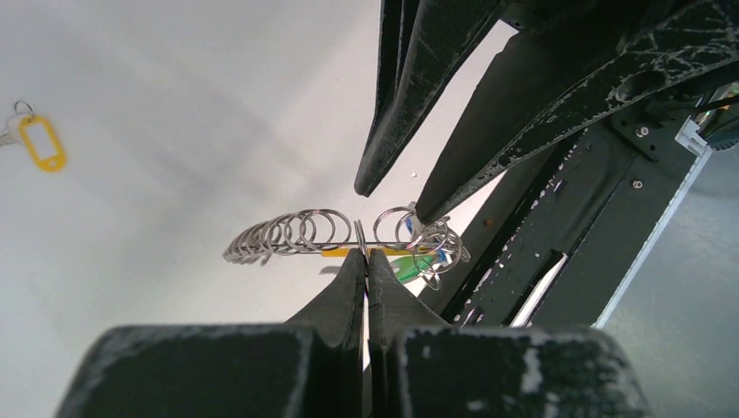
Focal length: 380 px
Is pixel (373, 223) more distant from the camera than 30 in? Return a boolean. false
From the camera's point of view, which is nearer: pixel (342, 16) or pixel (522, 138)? pixel (522, 138)
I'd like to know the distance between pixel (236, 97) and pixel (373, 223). 6.5 in
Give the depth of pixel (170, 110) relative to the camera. 12.8 in
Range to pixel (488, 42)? 14.6 in
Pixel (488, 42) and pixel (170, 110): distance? 12.0 in
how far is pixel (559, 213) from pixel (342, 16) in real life 11.1 in
